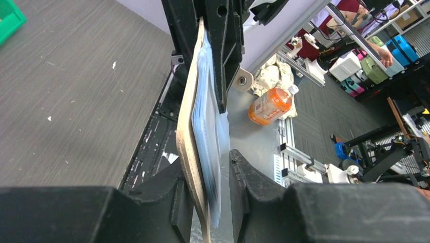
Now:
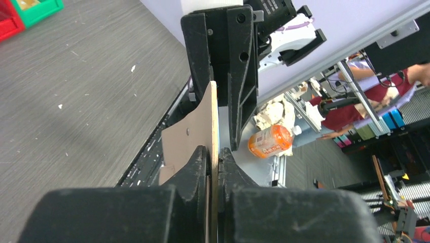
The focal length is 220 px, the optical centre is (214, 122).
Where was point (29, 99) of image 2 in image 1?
[18, 118]
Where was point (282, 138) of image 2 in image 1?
[280, 101]
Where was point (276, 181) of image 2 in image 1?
[284, 144]
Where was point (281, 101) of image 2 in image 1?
[275, 63]
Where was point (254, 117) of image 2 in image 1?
[251, 86]
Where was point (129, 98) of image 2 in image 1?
[116, 95]
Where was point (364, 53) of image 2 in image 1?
out of view
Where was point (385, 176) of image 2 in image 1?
[403, 116]
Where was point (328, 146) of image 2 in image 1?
[340, 98]
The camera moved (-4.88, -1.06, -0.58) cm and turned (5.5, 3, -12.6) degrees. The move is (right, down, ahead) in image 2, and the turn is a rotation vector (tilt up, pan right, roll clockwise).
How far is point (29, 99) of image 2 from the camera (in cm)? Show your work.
In image 1: (18, 118)
Lens distortion: small
Corrected for the turn = (18, 118) rotated by (-5.5, -3, 12.6) degrees = (1, 93)
Disparity in x = 1 - 29 = -28 px
Pixels from centre = 1 - 214 = -213 px
Depth = (focal length * move right - pixels from centre * move ahead) / disparity = (220 * (-4.88) - (-213) * (-0.58)) / (-28) = (-1073.6 - 123.54) / (-28) = -1197.14 / (-28) = 42.8 cm
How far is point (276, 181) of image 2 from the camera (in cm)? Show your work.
In image 1: (284, 144)
Lens distortion: small
Corrected for the turn = (284, 144) rotated by (-5.5, -3, 12.6) degrees = (264, 179)
Disparity in x = 264 - 276 = -12 px
Pixels from centre = 264 - 214 = 50 px
Depth = (focal length * move right - pixels from centre * move ahead) / disparity = (220 * (-4.88) - 50 * (-0.58)) / (-12) = (-1073.6 - (-29)) / (-12) = -1044.6 / (-12) = 87.0 cm
